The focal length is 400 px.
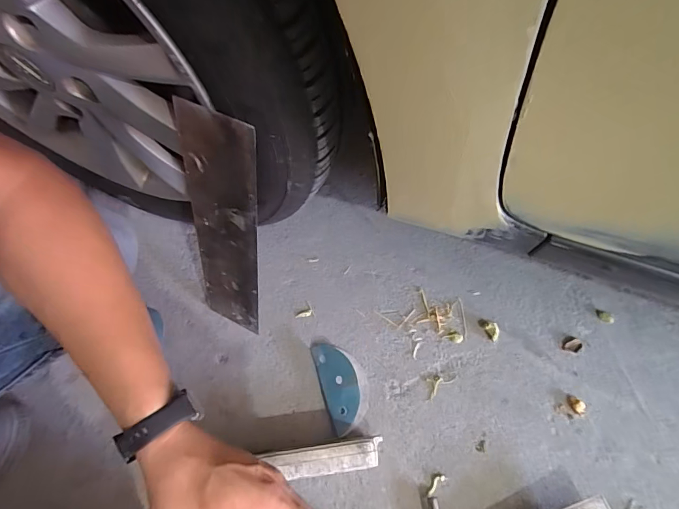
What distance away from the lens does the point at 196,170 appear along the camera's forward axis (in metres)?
0.404

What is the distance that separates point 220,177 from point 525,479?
1.648 ft

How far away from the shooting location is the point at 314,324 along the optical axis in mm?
581

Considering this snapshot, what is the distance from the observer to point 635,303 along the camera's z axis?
579mm

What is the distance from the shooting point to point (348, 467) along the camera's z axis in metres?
0.460

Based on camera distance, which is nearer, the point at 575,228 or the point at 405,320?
the point at 575,228

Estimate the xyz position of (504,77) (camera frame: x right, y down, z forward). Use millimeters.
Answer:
(134, -144, 328)

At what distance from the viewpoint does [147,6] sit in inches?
10.56

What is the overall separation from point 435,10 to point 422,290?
405 millimetres

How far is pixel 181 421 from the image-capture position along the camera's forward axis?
0.923ft

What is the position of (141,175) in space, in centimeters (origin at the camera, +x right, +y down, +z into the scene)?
(-26.9, -10.7, 54.8)

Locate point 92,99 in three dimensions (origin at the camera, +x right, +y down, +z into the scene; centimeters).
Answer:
(-25.3, -15.9, 41.2)

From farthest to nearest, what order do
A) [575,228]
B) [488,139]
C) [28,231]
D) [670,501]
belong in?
[670,501]
[488,139]
[575,228]
[28,231]

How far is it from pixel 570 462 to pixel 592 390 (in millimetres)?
96

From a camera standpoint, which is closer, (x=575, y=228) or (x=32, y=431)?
(x=575, y=228)

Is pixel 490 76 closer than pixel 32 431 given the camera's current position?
Yes

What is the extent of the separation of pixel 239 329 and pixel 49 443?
0.276 m

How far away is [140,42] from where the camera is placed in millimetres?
318

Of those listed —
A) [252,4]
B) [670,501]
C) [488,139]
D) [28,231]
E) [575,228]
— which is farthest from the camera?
[670,501]

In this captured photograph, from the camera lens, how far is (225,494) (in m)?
0.260

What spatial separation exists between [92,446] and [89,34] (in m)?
0.479

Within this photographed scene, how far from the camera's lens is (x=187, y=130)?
0.370m

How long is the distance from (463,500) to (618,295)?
14.26 inches
